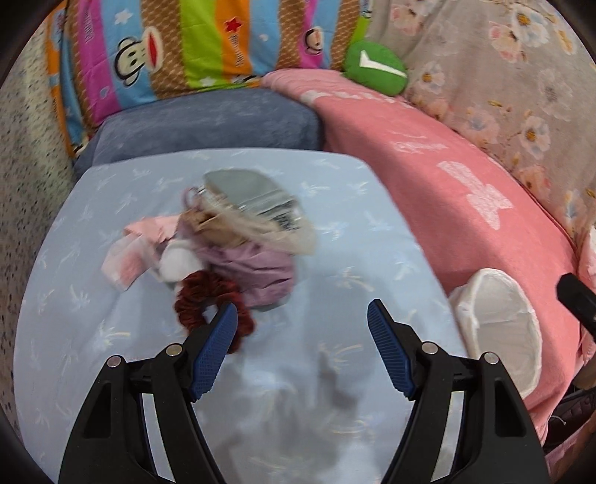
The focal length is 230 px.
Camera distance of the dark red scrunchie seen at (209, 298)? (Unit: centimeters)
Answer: about 21.0 cm
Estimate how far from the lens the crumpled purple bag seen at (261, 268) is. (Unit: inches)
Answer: about 7.9 in
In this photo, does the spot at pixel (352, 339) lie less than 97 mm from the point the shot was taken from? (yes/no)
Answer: no
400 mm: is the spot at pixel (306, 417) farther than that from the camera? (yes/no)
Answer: no
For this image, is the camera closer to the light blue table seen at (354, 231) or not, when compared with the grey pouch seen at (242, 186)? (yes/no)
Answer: no
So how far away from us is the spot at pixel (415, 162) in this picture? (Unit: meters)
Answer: about 0.453 m
